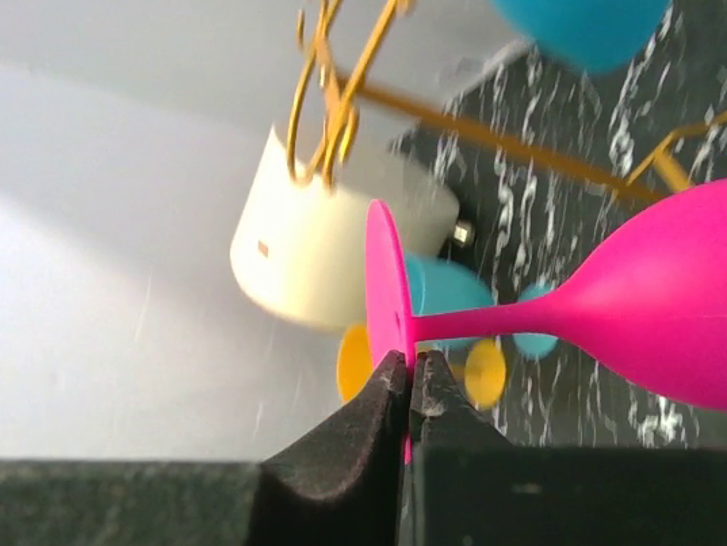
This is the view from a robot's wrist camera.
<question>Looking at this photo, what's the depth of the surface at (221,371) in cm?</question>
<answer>92.7 cm.</answer>
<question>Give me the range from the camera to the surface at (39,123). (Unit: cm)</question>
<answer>88.7 cm.</answer>
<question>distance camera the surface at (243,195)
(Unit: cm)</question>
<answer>99.5 cm.</answer>
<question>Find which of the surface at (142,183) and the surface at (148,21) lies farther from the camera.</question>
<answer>The surface at (142,183).</answer>
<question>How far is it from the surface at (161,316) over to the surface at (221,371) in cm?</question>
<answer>11.9 cm.</answer>
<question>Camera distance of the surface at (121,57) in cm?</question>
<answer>84.6 cm.</answer>
